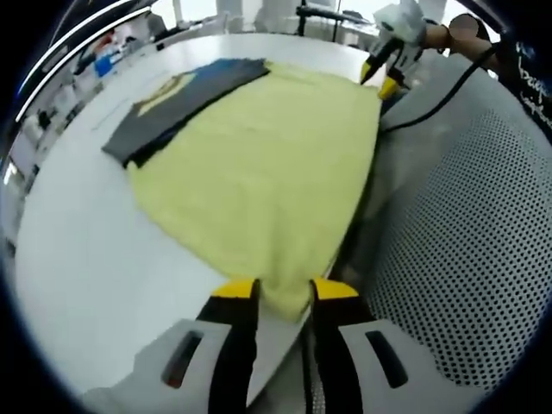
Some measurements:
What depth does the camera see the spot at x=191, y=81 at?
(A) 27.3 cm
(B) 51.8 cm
(A)
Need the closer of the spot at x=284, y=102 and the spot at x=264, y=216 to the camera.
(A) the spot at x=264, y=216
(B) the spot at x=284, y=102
(A)
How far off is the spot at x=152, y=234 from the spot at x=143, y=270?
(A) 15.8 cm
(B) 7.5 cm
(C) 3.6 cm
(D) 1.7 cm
(C)
